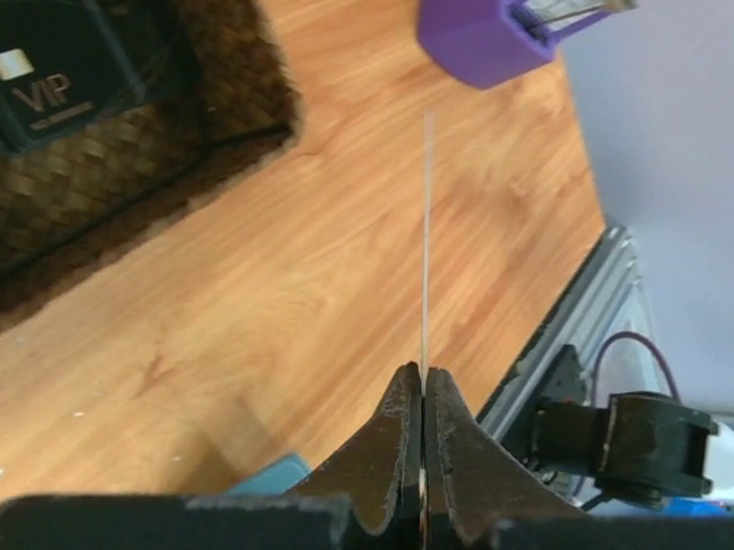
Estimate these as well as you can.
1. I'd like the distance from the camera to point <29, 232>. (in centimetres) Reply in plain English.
26.9 centimeters or so.
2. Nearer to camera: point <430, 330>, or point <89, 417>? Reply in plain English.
Point <89, 417>, I think.
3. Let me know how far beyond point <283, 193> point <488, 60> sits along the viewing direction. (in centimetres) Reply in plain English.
The gap is 9.6 centimeters.
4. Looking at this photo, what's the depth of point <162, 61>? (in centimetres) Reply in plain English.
About 28.6 centimeters.
